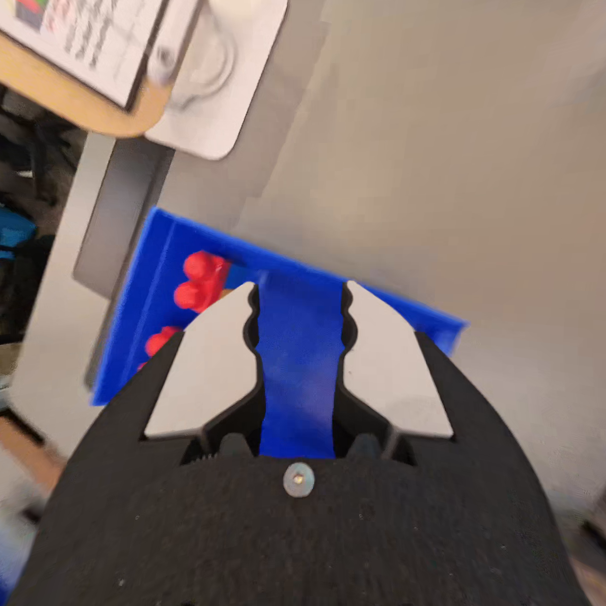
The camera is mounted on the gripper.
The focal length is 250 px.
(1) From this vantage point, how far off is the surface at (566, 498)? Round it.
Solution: Approximately 23 centimeters
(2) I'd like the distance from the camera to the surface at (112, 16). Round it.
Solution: Approximately 19 centimeters
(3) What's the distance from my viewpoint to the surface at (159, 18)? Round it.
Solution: Approximately 20 centimeters
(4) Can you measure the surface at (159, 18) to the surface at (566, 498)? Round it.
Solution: Approximately 53 centimeters
